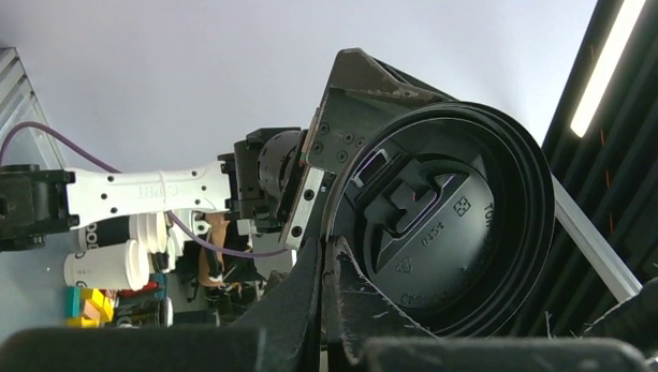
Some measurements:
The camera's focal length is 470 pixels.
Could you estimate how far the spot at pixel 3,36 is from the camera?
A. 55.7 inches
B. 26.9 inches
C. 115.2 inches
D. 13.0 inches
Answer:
B
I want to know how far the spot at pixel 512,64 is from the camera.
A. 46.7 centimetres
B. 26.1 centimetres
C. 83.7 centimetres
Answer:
C
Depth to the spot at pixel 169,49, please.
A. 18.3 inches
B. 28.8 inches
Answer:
B
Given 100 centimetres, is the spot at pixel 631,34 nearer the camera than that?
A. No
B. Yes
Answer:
A
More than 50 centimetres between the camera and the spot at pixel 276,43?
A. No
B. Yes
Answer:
B
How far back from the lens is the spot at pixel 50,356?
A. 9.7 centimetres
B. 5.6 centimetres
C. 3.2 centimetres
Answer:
C
